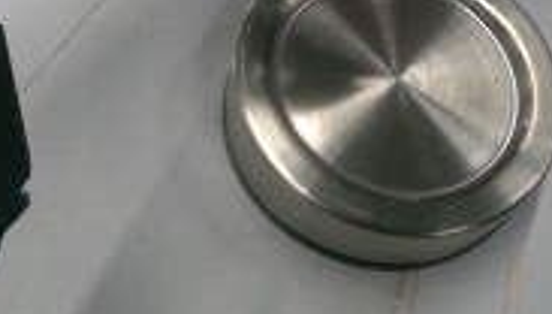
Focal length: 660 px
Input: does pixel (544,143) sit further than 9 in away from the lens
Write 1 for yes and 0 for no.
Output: 0
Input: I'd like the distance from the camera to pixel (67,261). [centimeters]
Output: The depth is 13.4 cm.
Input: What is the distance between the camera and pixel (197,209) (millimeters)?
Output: 140 mm from the camera.
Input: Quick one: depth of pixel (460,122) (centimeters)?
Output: The camera is 13.4 cm from pixel (460,122).
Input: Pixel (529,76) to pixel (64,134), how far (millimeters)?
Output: Close to 102 mm.
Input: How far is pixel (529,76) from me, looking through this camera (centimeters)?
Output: Roughly 14.0 cm.
